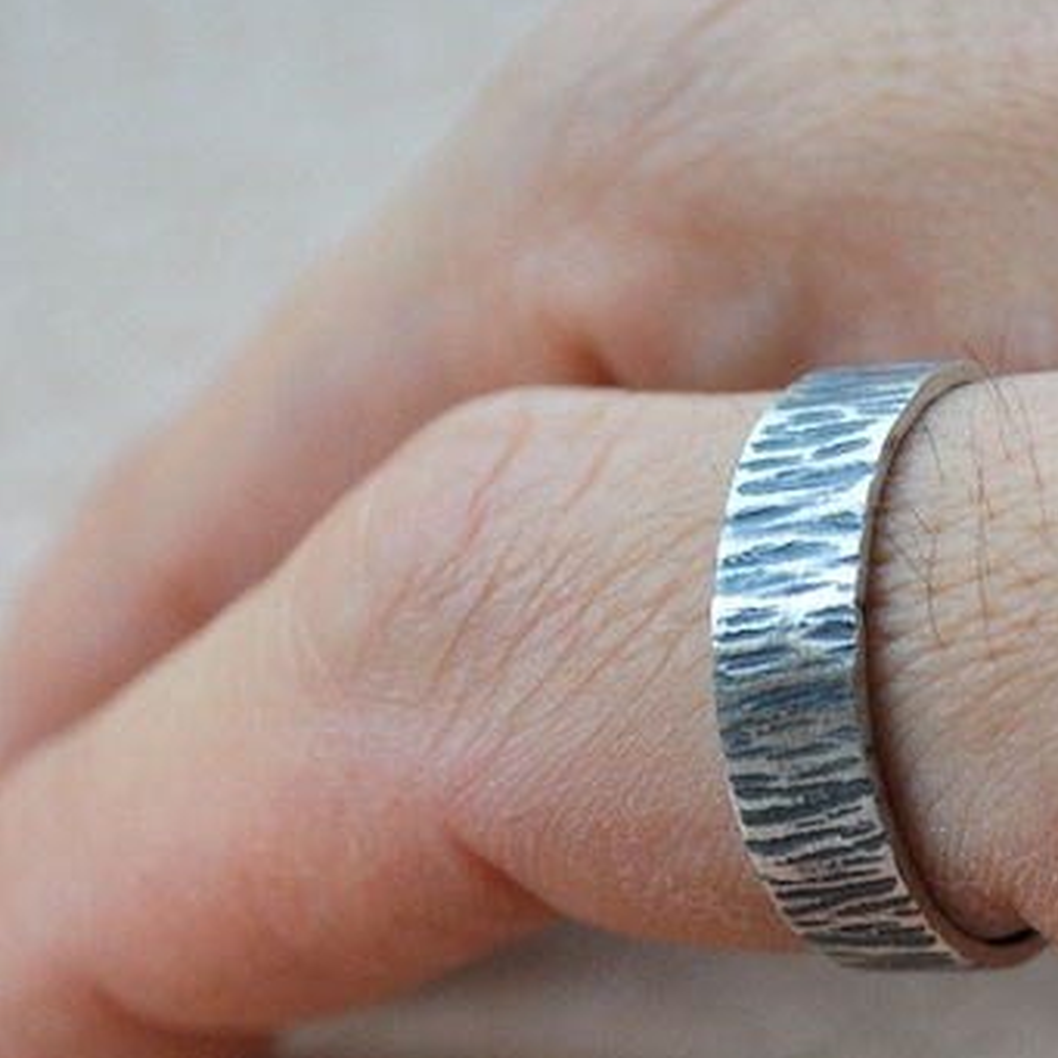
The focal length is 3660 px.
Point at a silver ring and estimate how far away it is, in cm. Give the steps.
Location: (826, 674)
Edge pixels: (802, 383), (851, 966)
Size in pixels = √((851 - 802)² + (966 - 383)²) = 585 px
Physical size ≈ 2.1 cm
Depth = focal length × physical size / size in pixels = 3660 × 2.1 / 585 = 13.1 cm
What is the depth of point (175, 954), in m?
0.151
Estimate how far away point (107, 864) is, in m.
0.152
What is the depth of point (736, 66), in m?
0.158
